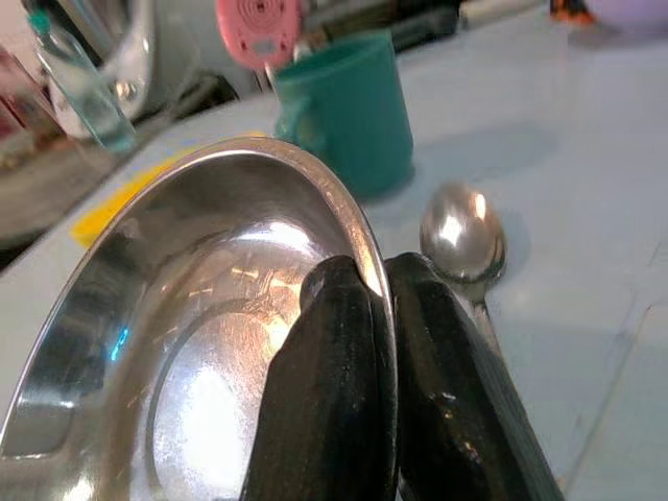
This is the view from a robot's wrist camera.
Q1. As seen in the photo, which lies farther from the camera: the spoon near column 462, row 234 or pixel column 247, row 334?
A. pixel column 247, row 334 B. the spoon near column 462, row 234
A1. B.

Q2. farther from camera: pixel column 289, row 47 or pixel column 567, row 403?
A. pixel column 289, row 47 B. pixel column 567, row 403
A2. A.

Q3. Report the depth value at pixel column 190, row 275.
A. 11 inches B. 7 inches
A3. B.

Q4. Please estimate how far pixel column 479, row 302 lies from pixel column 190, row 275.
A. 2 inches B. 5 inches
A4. B.

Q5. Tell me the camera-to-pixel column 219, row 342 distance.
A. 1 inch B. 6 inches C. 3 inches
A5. B.

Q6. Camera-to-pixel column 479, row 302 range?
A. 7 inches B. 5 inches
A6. A.

